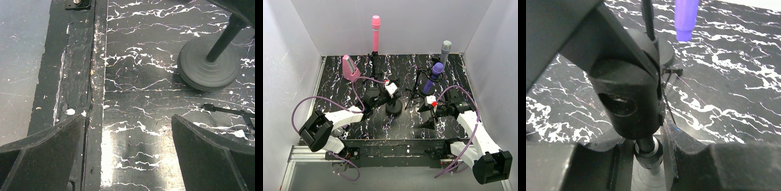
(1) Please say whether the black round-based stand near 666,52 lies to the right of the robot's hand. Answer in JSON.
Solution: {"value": true}
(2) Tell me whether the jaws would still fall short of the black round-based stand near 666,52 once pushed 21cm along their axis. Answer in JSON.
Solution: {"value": true}
